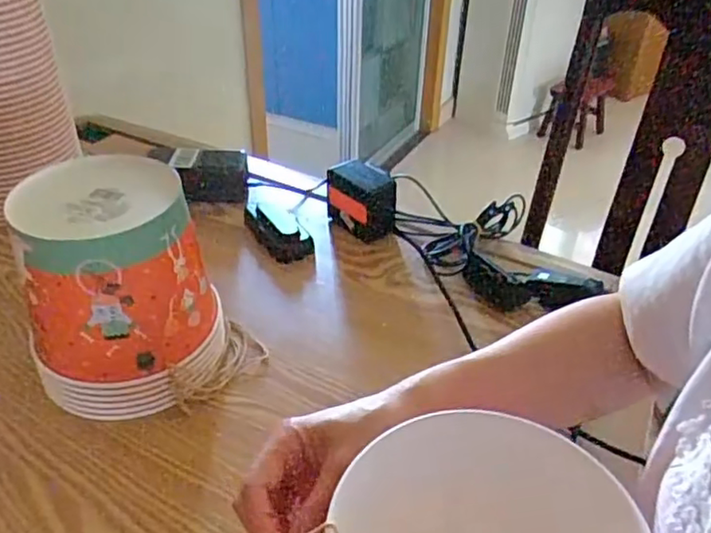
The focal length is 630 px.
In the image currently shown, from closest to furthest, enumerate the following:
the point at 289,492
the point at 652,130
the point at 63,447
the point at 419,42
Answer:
1. the point at 289,492
2. the point at 63,447
3. the point at 652,130
4. the point at 419,42

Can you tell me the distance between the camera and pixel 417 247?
72.1 centimetres

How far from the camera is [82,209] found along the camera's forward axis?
1.612ft

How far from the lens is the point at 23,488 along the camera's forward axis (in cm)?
48.3

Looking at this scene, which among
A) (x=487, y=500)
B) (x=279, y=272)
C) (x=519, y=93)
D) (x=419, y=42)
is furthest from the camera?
(x=519, y=93)

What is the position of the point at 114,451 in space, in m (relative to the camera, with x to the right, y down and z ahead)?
(-0.193, 0.148, 0.511)

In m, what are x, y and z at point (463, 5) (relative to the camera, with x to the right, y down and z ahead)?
(0.408, -0.985, 2.378)

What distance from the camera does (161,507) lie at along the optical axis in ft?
1.551

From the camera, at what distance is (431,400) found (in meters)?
0.398

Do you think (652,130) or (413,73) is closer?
(652,130)

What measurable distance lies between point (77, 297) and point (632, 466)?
1.484 ft

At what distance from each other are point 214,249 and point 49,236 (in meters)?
0.264

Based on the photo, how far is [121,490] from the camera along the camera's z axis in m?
0.483

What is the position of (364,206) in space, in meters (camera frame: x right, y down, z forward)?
(0.010, -0.068, 0.712)

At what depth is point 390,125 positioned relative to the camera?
2473 mm

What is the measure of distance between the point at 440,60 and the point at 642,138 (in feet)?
5.065

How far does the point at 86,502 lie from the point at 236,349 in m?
0.179

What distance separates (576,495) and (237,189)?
0.524 metres

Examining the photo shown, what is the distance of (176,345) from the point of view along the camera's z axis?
51.9cm

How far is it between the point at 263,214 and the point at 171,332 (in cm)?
25.2

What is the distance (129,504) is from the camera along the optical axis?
0.474 m

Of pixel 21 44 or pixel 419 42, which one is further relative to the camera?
pixel 419 42

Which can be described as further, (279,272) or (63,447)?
(279,272)
